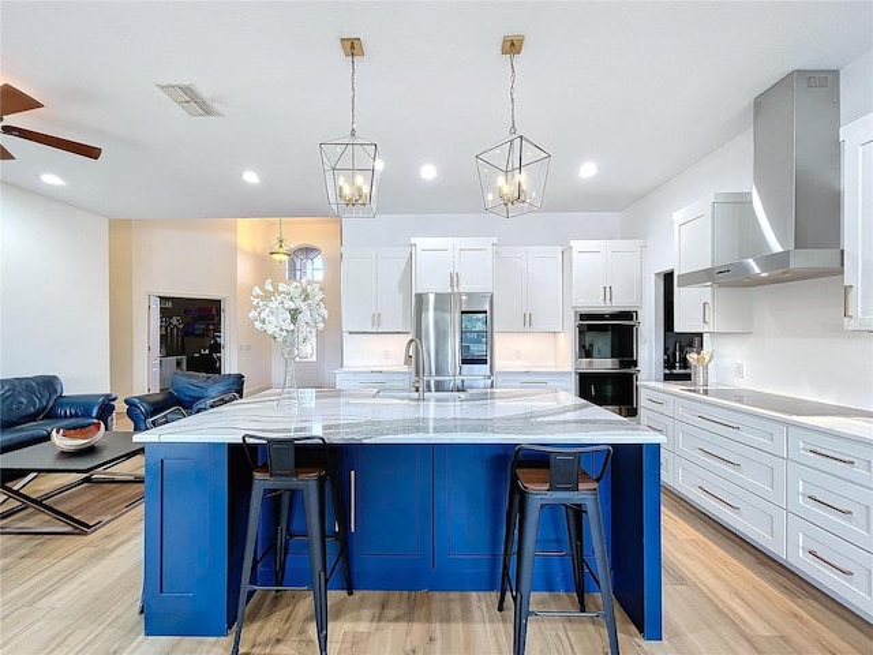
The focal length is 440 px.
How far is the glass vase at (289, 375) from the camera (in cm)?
264.8
